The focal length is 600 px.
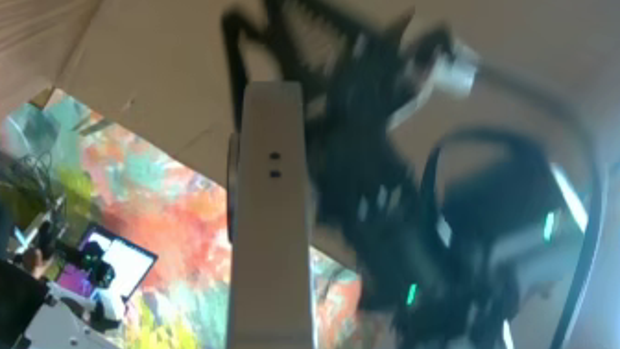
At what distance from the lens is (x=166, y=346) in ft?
8.949

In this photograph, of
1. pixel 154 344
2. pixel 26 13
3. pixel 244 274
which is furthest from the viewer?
pixel 154 344

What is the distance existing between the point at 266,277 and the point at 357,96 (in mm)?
243

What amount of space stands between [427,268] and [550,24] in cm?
67.2

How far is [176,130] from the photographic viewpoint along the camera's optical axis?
3.060 ft

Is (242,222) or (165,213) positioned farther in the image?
(165,213)

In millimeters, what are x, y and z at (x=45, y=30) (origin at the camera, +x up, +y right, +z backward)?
(162, -300, -661)

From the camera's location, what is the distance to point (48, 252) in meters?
2.225

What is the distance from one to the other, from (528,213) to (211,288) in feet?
8.013

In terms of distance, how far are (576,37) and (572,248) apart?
0.677m

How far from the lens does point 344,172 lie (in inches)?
12.90

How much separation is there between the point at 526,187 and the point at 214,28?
2.113ft

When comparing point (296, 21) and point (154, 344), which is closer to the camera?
point (296, 21)

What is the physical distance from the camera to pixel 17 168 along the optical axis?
2.296 m

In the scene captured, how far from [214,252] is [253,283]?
254.4cm

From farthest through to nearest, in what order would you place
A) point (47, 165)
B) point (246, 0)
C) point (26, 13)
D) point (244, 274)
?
point (47, 165) → point (246, 0) → point (26, 13) → point (244, 274)

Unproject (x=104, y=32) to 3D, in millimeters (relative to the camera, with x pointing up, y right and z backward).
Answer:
(209, -304, -869)

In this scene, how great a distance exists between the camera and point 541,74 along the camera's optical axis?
91.6cm

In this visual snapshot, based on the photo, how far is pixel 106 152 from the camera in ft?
7.833

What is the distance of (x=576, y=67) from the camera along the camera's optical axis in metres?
0.916

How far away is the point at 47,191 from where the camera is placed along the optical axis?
2333 millimetres

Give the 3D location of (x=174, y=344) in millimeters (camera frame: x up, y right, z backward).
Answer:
(-795, -637, -2727)

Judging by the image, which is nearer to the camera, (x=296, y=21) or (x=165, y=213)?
(x=296, y=21)
